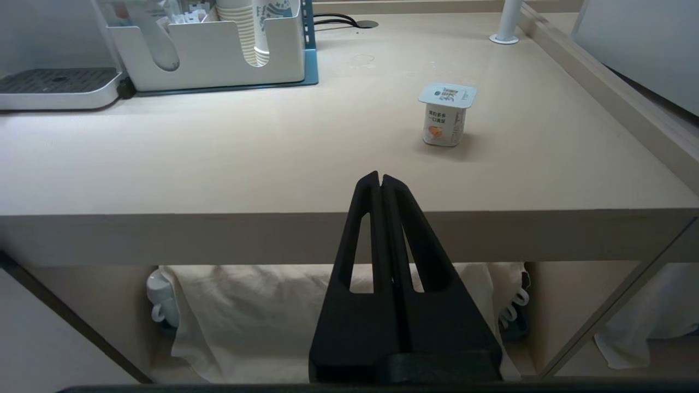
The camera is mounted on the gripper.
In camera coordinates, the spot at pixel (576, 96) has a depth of 54.4 cm.
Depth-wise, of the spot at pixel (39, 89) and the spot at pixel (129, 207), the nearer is the spot at pixel (129, 207).
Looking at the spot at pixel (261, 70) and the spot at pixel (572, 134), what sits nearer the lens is the spot at pixel (572, 134).
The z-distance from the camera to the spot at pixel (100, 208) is 38.3 cm.
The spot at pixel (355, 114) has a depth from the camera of 51.4 cm.
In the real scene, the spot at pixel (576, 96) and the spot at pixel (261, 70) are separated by 49.2 cm, point to point.
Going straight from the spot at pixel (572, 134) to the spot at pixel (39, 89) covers 77.4 cm.
